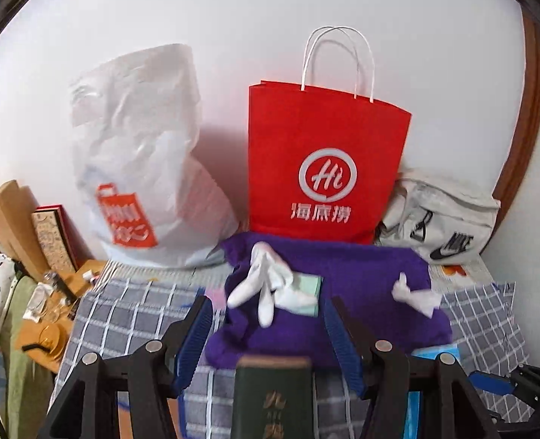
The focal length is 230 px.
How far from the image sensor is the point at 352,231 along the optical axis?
0.38 metres

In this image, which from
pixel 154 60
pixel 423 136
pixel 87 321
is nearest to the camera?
pixel 154 60

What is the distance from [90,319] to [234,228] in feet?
0.95

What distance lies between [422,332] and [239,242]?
336 mm

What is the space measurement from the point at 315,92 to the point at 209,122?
0.687 feet

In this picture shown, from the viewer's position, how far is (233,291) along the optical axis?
0.911 ft

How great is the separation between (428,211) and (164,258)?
46.3cm

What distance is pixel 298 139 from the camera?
293 mm

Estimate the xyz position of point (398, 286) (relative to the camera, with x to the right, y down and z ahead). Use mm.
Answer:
(219, 107, 336)

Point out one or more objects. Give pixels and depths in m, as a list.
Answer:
- dark green book [272,405]: 0.165 m
- white Nike bag [449,225]: 0.353 m
- white plastic bag [140,160]: 0.220 m
- purple towel [354,281]: 0.365 m
- checked bedcover [129,319]: 0.275 m
- red paper bag [329,160]: 0.309 m

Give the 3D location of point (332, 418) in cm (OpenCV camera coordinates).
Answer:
(7.8, 23.5, 19.4)

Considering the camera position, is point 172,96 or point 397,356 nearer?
point 397,356

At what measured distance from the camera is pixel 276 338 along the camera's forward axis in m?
0.28

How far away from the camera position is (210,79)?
0.34 meters

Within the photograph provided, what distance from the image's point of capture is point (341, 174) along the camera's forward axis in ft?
1.05

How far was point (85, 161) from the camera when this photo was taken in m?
0.21

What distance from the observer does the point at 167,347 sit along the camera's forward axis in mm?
69

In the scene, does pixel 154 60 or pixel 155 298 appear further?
pixel 155 298
